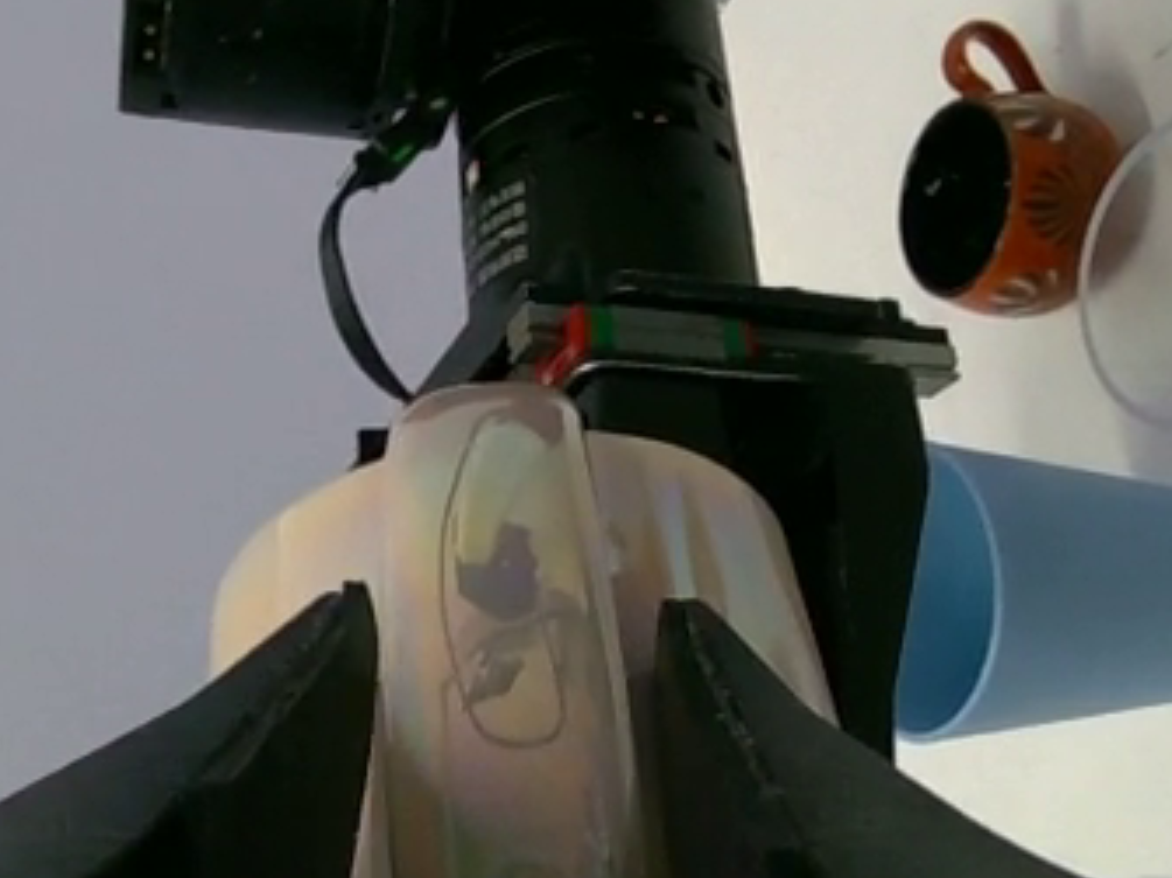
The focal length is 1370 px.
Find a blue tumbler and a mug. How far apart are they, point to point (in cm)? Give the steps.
Blue tumbler: at (1072, 592), depth ~ 36.8 cm
Mug: at (1009, 173), depth ~ 50.8 cm
Offset across the image ~ 14.6 cm
Depth offset = 50.8 - 36.8 = 14.0 cm
Straight-line distance = sqrt(offset across the image**2 + depth offset**2) = sqrt(14.6**2 + 14.0**2) = 20.2 cm
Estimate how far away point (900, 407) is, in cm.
21.9
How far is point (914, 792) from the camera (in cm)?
9.1
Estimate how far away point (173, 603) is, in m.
0.627
